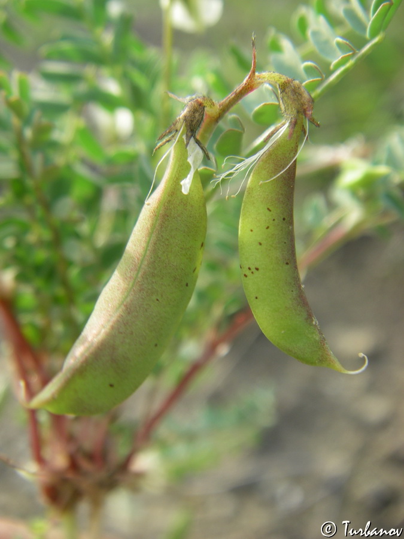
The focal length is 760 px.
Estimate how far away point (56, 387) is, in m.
0.075
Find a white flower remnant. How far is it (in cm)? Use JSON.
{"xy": [193, 163], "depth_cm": 6.8}
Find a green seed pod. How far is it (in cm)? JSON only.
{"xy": [136, 299], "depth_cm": 7.1}
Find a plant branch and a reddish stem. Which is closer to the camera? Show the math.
Plant branch: at (346, 67), depth ≈ 7.2 cm
Reddish stem: at (190, 377), depth ≈ 10.9 cm
Compare the depths: 7.2 < 10.9
Closer to the camera: plant branch
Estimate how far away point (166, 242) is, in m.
0.070
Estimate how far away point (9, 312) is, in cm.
10.5
